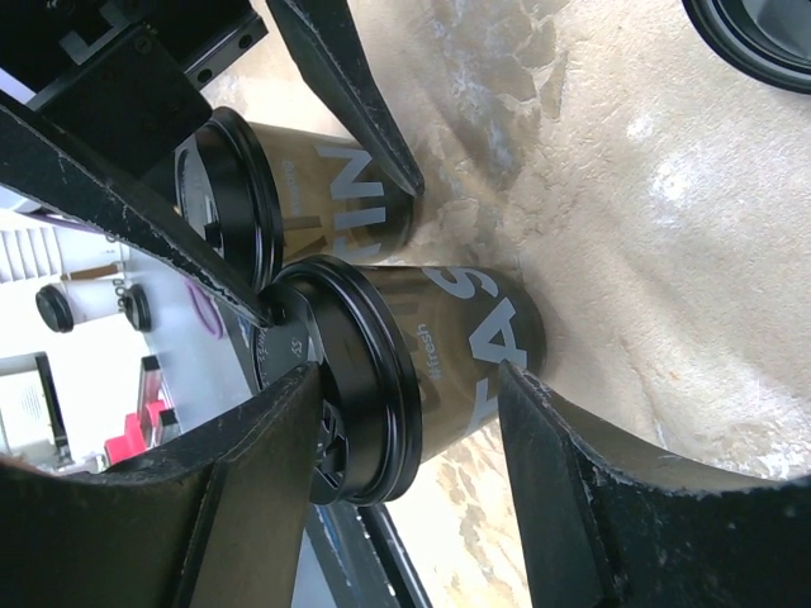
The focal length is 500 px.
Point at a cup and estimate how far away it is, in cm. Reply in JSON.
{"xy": [409, 342], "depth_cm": 15.7}
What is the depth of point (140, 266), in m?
0.851
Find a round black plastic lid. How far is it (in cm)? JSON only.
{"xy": [52, 303], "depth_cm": 85.3}
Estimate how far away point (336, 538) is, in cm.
42.5
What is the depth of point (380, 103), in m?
0.157
